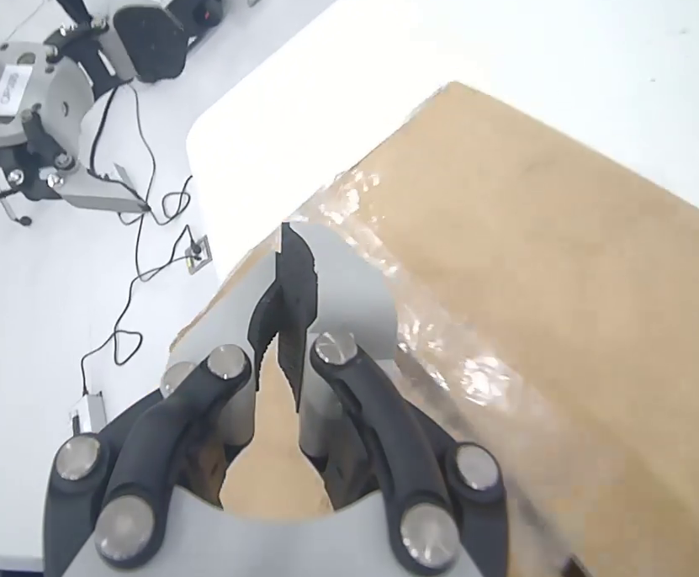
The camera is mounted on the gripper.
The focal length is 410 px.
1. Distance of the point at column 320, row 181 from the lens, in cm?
46.0
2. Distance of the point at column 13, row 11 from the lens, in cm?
300.1
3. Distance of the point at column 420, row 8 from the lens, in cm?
47.7
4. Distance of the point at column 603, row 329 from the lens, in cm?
15.7
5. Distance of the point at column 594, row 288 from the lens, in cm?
16.3
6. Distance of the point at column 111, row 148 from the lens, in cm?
181.9
